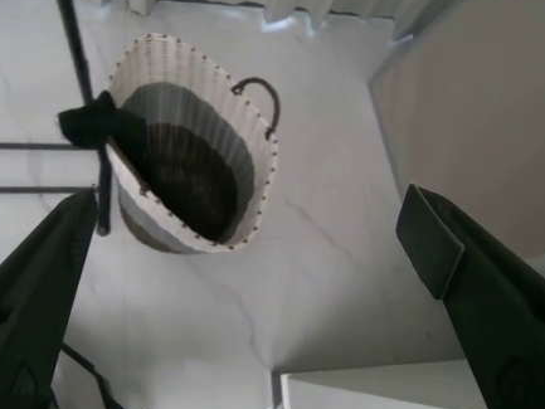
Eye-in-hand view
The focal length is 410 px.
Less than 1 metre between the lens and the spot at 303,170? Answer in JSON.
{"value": false}
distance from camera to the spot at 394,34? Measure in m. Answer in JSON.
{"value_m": 1.758}
